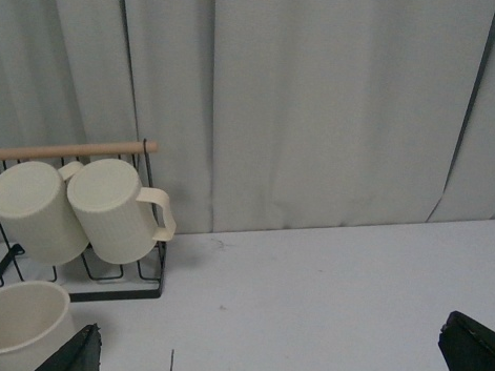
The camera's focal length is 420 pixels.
For alignment with the cup at pixel <14, 323>, the direction of travel is left.
Counting only the direction the gripper points, the cup at pixel <14, 323> is ahead of the jaw tips by 0.232 m.
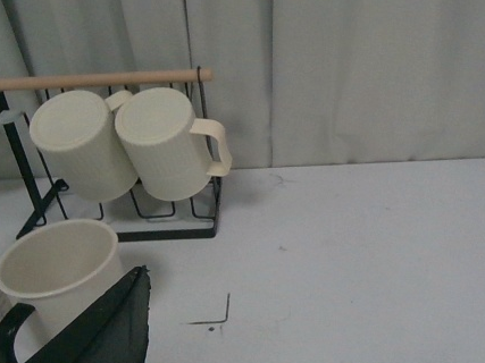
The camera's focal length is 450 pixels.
For alignment with the cup at pixel <57, 270>, the direction of travel is left.
Counting only the direction the gripper points, the cup at pixel <57, 270> is ahead of the jaw tips by 0.231 m.
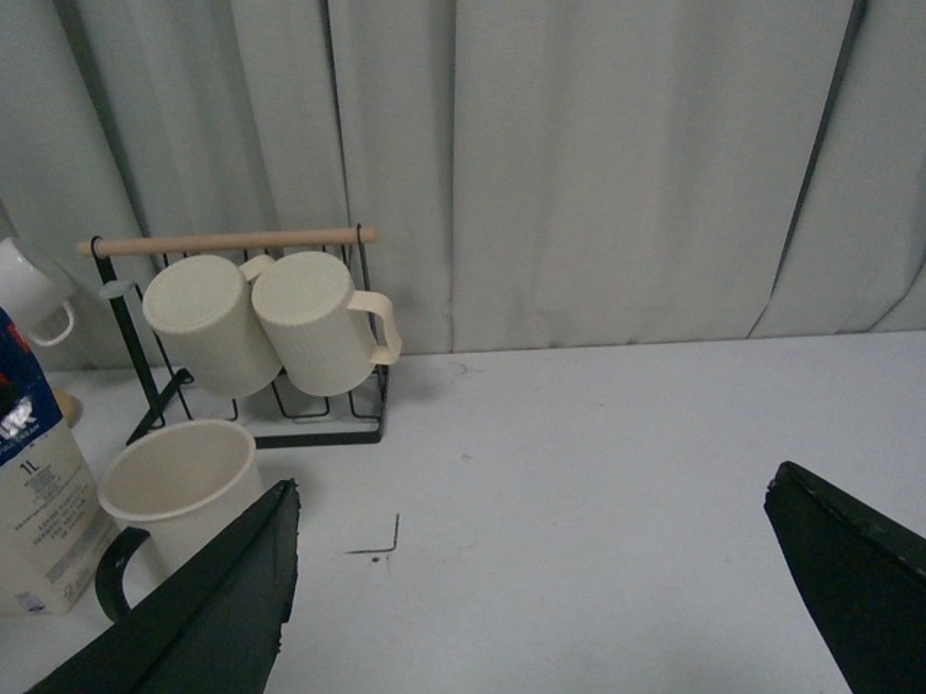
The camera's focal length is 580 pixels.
For alignment with the cup at pixel <175, 486>, the direction of travel is left.
Counting only the direction the gripper points, the cup at pixel <175, 486> is ahead of the jaw tips by 0.229 m.
